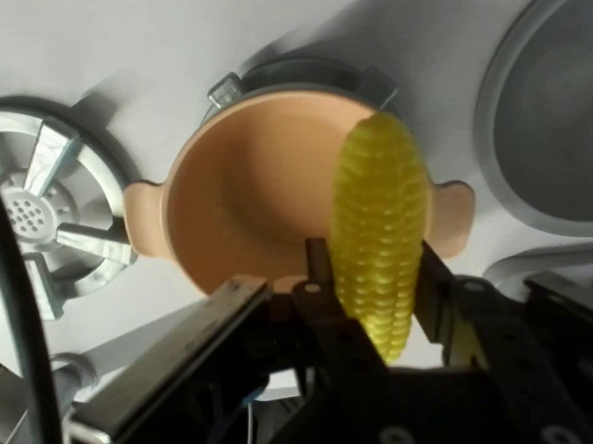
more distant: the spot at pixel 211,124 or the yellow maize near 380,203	The spot at pixel 211,124.
